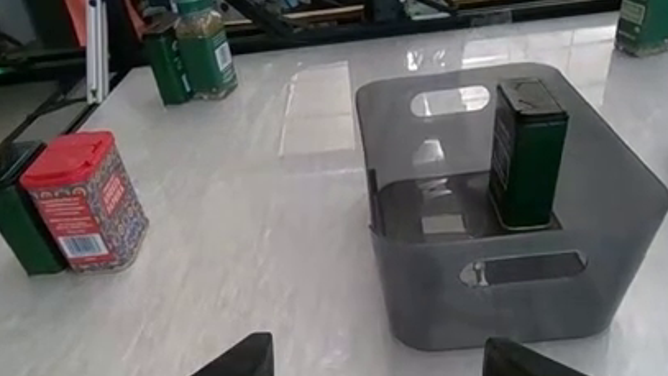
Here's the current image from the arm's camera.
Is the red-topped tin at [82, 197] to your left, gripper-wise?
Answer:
Yes
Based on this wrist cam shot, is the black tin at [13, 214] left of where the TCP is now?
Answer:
Yes
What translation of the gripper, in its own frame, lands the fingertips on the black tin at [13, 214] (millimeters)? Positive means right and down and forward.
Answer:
(-226, 36, 247)
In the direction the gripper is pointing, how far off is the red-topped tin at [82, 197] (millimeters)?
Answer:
242
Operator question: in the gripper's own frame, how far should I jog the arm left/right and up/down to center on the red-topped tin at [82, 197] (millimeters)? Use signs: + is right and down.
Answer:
(-175, 23)
